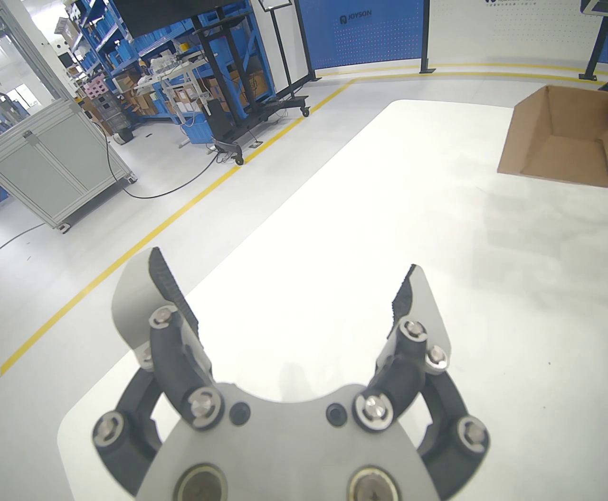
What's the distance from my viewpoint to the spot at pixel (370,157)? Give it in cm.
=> 48.1 centimeters
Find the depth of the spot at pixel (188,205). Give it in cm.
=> 181.8 centimeters
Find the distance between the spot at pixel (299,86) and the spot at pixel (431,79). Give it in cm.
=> 168.3 centimeters
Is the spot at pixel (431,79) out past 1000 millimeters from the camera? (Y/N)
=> Y
